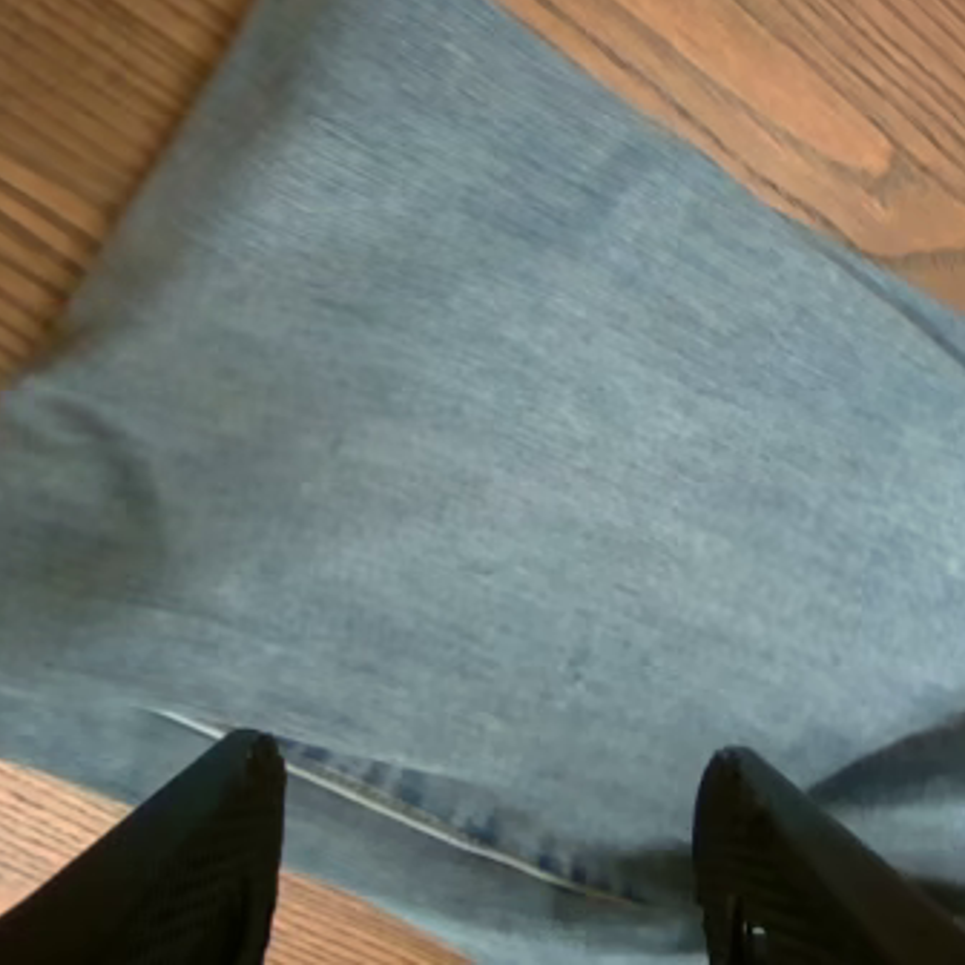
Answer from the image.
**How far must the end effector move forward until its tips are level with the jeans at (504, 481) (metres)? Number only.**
0.139

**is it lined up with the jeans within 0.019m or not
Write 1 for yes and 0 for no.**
0

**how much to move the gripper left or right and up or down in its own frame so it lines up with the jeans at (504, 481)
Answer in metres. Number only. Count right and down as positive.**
(0.002, 0.039)

